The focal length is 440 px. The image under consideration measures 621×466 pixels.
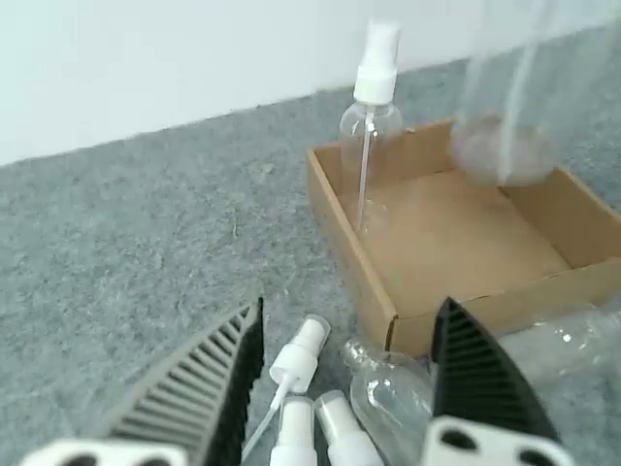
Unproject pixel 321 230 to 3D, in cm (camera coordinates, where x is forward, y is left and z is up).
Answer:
(29.8, -0.8, 0.5)

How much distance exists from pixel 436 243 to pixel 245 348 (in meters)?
0.21

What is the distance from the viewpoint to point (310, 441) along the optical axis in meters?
0.20

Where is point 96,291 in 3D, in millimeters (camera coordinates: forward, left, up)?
(277, 135, -34)

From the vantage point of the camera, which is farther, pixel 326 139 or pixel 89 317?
pixel 326 139

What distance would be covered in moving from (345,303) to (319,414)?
6.8cm

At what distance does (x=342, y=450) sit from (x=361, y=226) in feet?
0.49

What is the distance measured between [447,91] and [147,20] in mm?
285

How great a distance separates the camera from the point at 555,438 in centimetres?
7.5

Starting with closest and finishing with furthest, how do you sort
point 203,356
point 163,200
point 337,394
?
point 203,356
point 337,394
point 163,200

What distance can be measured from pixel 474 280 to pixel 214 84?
30.8 centimetres

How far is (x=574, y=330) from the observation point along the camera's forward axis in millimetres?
234

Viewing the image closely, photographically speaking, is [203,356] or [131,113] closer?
[203,356]

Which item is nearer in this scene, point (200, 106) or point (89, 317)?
point (89, 317)

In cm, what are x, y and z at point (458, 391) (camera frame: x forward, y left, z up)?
(8.7, -2.9, -3.0)

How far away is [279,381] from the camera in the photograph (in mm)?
220

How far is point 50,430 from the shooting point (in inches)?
8.79

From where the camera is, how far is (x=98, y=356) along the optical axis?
248 millimetres

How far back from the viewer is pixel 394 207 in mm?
317

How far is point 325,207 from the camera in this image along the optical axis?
284 mm

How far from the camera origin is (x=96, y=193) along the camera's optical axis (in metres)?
0.34

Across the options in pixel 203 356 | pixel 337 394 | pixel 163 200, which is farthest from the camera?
pixel 163 200

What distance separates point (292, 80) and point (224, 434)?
422mm
